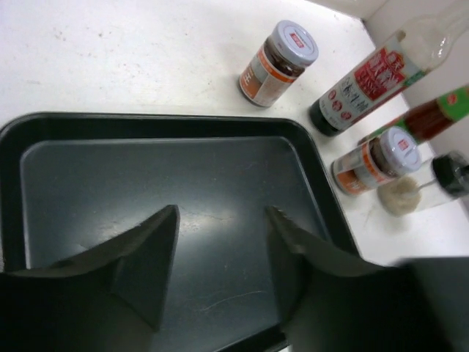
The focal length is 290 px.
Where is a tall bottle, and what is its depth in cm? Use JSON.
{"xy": [419, 47], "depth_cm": 31.2}
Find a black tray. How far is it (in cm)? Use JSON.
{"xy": [83, 176], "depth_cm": 25.3}
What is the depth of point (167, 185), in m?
0.287
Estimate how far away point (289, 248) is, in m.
0.092
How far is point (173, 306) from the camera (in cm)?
24.4
